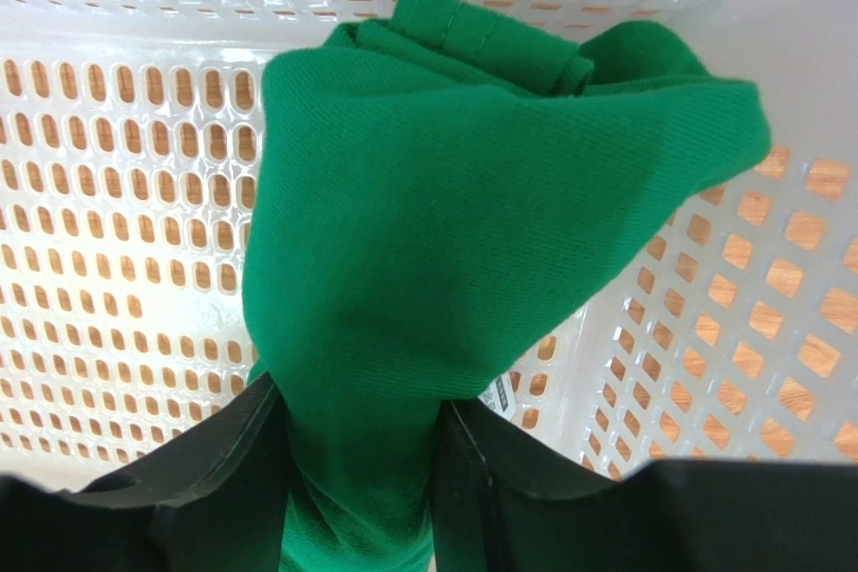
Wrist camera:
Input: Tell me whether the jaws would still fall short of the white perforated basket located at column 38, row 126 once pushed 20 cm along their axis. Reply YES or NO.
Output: NO
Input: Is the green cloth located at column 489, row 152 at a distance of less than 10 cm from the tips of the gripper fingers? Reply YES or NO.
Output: YES
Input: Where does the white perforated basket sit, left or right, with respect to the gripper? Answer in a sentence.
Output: Pretty sure it's left.
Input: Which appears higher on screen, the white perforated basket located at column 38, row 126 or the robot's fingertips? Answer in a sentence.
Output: The white perforated basket located at column 38, row 126 is higher in the image.
